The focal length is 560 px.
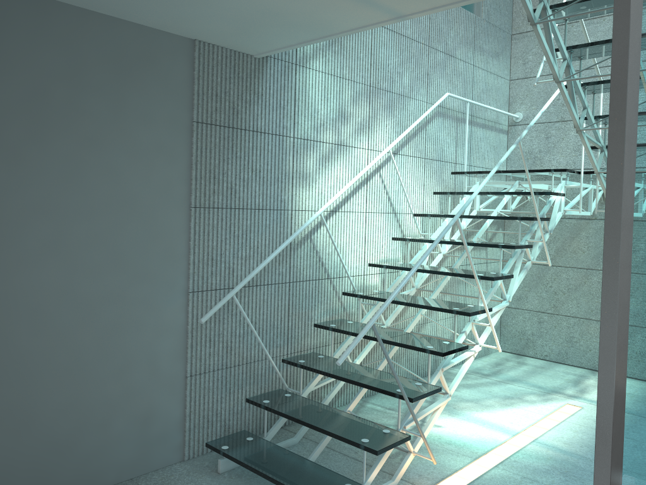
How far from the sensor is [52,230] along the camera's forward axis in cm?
220

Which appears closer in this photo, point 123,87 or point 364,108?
point 123,87

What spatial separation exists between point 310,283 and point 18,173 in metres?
1.66

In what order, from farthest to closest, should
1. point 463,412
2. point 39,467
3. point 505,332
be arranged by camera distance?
point 505,332
point 463,412
point 39,467

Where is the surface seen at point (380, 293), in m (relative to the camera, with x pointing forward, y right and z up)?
(3.28, 0.34, -0.41)

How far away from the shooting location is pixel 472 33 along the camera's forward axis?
4.47 m

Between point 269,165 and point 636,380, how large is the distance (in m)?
2.16

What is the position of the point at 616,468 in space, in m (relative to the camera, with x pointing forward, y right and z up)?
(1.01, 0.53, -0.44)

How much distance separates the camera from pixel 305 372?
324cm

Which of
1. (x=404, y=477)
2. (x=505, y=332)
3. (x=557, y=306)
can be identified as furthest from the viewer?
(x=505, y=332)

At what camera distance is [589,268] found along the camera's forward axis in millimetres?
4512

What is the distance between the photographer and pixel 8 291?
209 centimetres

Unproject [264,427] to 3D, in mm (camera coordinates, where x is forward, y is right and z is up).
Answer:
(2750, -287, -1003)

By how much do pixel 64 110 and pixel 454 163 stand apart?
9.75 feet

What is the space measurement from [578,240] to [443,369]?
2454mm

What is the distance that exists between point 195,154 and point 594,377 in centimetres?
348

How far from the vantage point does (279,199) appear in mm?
3041

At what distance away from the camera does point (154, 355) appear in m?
2.55

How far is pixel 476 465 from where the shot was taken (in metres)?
2.73

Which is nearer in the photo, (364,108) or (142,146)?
(142,146)

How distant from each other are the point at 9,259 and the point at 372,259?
217 centimetres

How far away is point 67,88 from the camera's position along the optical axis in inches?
87.4

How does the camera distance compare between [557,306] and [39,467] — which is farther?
[557,306]
